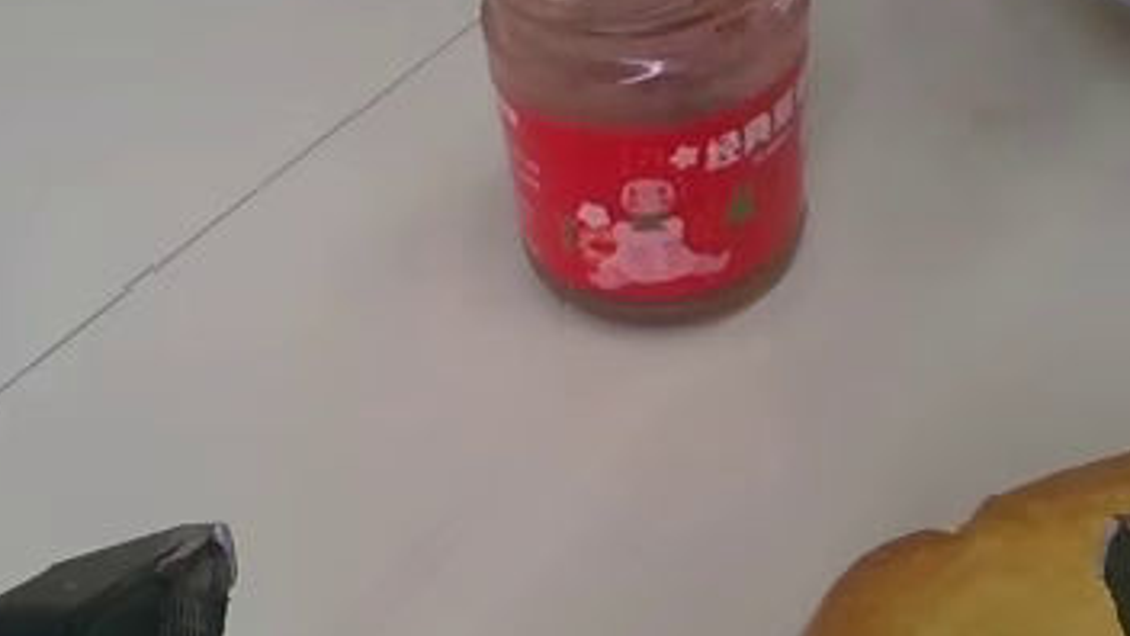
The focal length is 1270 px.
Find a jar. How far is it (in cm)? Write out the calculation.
Position in the image: (646, 75)
Edge pixels: (491, 77), (803, 72)
Size in pixels = √((803 − 491)² + (77 − 72)²) = 312 px
True size ≈ 5.3 cm
Depth = focal length × true size / size in pixels = 1270 × 5.3 / 312 = 21.6 cm
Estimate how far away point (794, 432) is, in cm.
23.0
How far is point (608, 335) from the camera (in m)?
0.25
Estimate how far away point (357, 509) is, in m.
0.23
